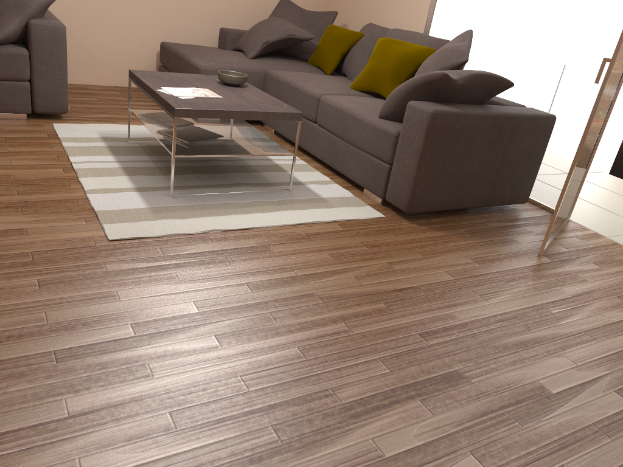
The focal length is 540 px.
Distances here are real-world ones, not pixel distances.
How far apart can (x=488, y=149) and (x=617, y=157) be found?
679 cm

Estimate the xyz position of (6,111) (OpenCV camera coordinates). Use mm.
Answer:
(-2371, -948, 4193)

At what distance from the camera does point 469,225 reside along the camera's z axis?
12.3 ft

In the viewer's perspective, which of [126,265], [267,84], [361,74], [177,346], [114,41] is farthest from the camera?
[114,41]

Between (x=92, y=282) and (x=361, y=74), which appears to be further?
(x=361, y=74)

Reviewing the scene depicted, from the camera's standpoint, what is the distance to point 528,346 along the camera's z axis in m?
2.45

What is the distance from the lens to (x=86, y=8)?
543 centimetres

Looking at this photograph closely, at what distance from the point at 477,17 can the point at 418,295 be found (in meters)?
3.18

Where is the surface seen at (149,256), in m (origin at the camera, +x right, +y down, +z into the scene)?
(-0.79, 0.11, 2.64)

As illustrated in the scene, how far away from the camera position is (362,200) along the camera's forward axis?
3833mm

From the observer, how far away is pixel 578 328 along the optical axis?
2.68 metres

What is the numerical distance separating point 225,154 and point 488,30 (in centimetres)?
275

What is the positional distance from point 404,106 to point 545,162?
143 cm

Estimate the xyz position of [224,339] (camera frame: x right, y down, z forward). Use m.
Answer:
(-0.35, 0.42, 2.14)

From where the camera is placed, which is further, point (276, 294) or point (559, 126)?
point (559, 126)

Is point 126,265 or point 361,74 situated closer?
point 126,265

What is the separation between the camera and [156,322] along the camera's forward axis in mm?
2171

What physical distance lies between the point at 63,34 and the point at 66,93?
1.49ft

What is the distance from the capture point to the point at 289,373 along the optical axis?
6.62ft

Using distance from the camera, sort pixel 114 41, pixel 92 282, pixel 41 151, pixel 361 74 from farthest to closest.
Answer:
pixel 114 41 > pixel 361 74 > pixel 41 151 > pixel 92 282

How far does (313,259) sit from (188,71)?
2940 millimetres

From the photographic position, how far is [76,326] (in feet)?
6.78

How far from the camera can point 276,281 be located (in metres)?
2.62
